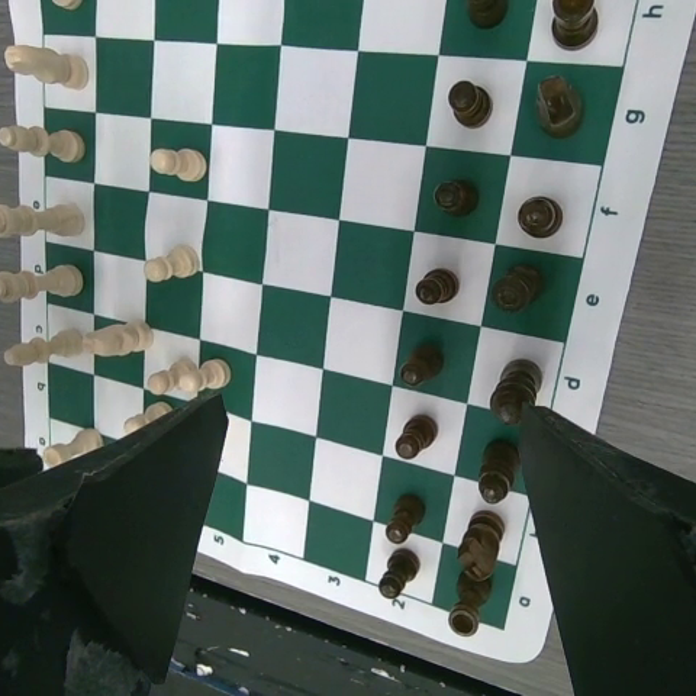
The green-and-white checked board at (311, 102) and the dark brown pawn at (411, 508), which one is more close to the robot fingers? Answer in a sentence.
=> The dark brown pawn — that one's closer.
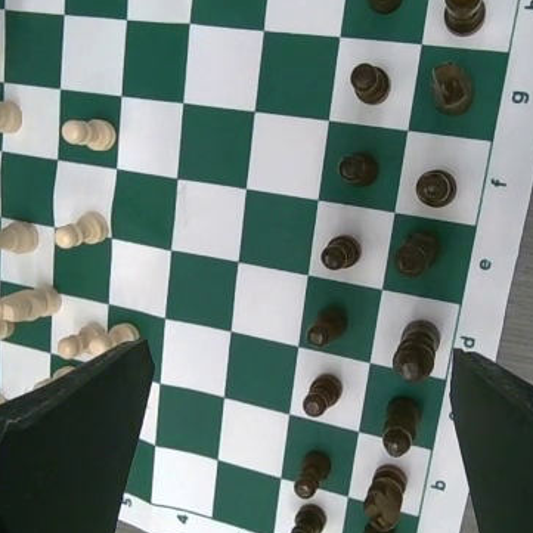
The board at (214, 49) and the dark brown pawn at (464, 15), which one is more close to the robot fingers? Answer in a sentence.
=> The dark brown pawn — that one's closer.
